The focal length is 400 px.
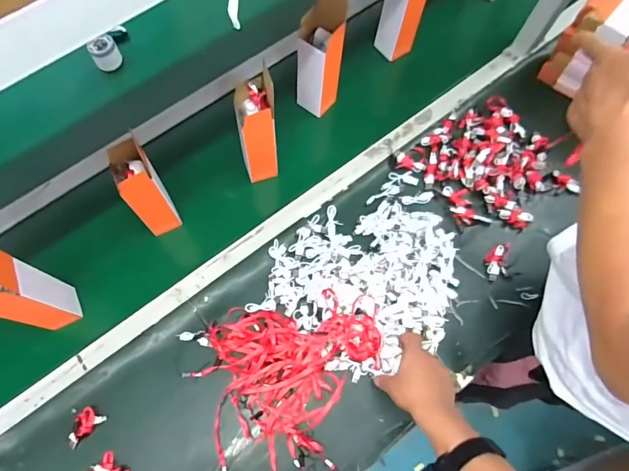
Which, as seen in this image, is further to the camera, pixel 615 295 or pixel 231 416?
pixel 231 416

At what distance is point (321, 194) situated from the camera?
2.606 ft

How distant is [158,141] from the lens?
811 mm

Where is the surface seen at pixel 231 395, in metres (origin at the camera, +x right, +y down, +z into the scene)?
(-0.141, 0.271, 0.648)

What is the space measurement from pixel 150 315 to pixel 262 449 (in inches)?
11.78

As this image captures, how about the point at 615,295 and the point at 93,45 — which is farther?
the point at 93,45

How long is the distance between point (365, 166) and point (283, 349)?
0.403 metres

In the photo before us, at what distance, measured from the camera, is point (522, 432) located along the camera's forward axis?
128.2cm

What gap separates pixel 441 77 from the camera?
1.189m

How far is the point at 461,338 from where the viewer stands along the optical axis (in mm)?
705

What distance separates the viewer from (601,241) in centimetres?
39.6

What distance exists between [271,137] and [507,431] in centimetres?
124.2

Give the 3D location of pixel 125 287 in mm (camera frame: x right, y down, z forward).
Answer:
(-404, 112, 813)

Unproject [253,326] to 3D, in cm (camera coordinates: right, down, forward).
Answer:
(-11.1, 16.5, 69.5)

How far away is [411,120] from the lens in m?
0.878

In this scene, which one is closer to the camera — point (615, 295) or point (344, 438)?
point (615, 295)

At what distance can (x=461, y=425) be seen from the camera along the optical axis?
0.482 metres

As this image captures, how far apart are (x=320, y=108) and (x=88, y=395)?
2.279ft

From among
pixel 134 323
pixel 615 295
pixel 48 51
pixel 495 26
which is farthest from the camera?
pixel 495 26

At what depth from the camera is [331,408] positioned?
64.0 centimetres

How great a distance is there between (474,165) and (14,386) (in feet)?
3.172

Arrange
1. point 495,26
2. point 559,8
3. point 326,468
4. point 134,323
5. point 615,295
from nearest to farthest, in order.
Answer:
point 615,295
point 326,468
point 134,323
point 559,8
point 495,26

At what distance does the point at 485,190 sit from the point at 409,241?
8.19 inches
